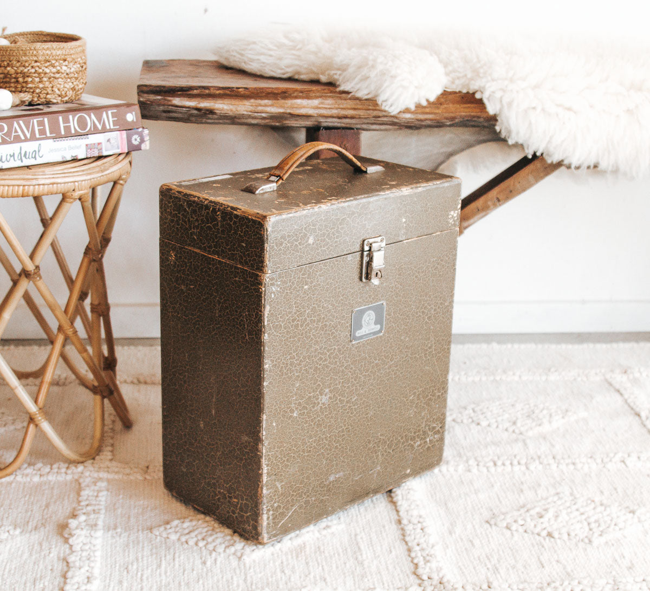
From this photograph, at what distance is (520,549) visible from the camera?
3.33 ft

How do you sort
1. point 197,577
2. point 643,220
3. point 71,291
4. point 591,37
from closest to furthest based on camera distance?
point 197,577, point 71,291, point 591,37, point 643,220

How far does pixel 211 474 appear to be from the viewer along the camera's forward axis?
102 cm

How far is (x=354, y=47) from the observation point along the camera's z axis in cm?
127

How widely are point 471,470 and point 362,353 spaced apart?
0.33 meters

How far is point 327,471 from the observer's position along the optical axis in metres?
1.02

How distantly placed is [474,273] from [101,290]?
0.89 meters

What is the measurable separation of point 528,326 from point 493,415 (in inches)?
18.4

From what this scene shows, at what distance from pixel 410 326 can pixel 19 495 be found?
0.61m

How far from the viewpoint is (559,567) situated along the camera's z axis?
983 millimetres

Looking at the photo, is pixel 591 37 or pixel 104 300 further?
pixel 591 37

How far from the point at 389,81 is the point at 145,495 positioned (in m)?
0.72

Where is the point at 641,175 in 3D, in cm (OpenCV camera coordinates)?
(53, -20, 127)

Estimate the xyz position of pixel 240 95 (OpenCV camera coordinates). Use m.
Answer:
(-0.13, -0.31, 1.18)

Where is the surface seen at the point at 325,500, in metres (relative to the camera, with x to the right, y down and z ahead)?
(0.00, 0.28, 1.04)

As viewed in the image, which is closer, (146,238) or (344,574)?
(344,574)

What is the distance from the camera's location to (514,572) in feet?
3.19

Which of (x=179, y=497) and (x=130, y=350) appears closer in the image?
(x=179, y=497)

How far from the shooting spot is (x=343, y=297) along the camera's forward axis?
3.14 ft

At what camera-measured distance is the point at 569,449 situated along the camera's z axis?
127 centimetres

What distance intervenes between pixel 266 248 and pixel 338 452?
322 millimetres

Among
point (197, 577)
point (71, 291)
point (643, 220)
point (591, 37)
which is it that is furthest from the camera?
point (643, 220)

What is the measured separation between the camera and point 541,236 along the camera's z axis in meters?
1.71
